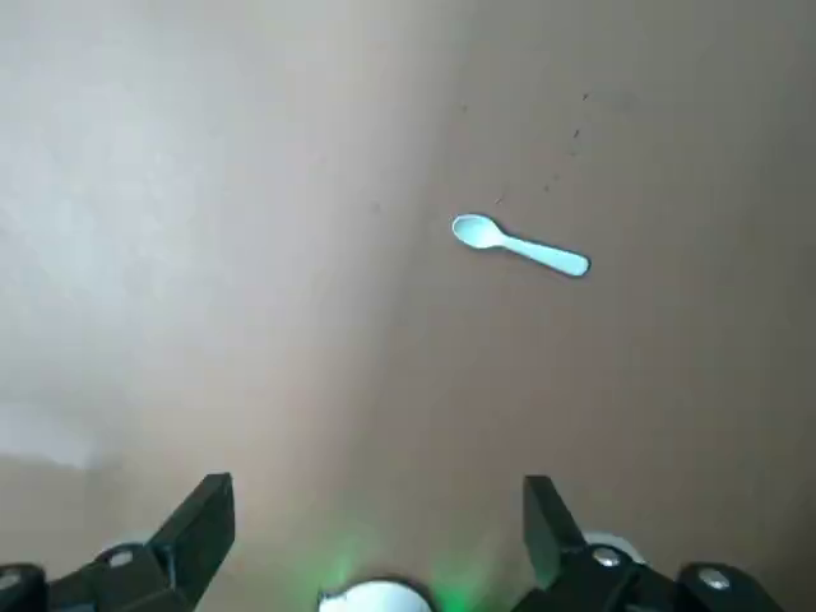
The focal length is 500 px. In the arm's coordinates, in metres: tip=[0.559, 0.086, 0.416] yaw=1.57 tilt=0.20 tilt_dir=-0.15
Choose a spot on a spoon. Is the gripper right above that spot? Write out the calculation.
Spoon: pixel (520, 246)
Going straight down, the gripper lands at: (413, 243)
Error right in the picture ~ 0.117 m
Error up in the picture ~ -0.004 m
Picture right, in the arm's axes = (cos(yaw), sin(yaw)) = (cos(1.57), sin(1.57)) = (0.001, 1.000)
Picture up, in the arm's axes = (-sin(yaw), cos(yaw)) = (-1.000, 0.001)
Move = error right * picture right + error up * picture up = 0.117 * (0.001, 1.000) + (-0.004) * (-1.000, 0.001) = (0.004, 0.117) m
Target = tip + move = (0.559, 0.086) + (0.004, 0.117) = (0.563, 0.203) m
Distance to move = sqrt(0.004**2 + 0.117**2) = 0.117 m
Lined up (within 0.02 m)? 0.117 >= 0.02, so no
